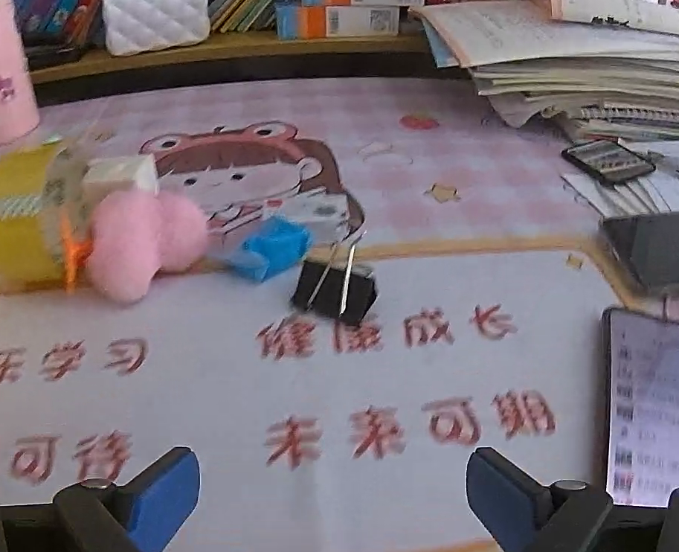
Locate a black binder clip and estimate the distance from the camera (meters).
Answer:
(334, 287), 0.294 meters

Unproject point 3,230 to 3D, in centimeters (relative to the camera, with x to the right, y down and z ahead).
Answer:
(-18.9, -2.9, 27.3)

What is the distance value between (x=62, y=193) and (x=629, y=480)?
33.1 centimetres

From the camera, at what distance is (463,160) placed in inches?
17.70

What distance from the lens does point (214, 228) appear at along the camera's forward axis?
0.365 metres

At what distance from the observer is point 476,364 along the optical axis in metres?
0.270

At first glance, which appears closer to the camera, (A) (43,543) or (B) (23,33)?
(A) (43,543)

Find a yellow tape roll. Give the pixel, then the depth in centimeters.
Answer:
(24, 214), 27.0 centimeters

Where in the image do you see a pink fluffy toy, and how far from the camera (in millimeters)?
(147, 247), 294 millimeters

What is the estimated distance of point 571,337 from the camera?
286 mm

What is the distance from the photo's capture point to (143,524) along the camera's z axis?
90mm

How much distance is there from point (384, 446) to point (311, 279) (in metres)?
0.104

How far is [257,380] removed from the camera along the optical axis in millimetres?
262

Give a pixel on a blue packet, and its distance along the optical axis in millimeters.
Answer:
(271, 249), 314 millimeters

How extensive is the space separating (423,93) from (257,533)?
1.630 feet

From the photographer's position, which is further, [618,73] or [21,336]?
[618,73]

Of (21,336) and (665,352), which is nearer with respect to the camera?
(665,352)

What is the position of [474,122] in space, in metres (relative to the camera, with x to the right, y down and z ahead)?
(0.131, -0.151, 0.517)

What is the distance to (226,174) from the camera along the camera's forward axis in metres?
0.428

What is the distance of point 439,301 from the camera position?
30.9 centimetres

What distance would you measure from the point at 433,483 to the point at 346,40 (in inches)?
21.15

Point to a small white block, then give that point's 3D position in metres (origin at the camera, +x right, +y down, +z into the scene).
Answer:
(121, 176), at (-0.134, -0.063, 0.322)
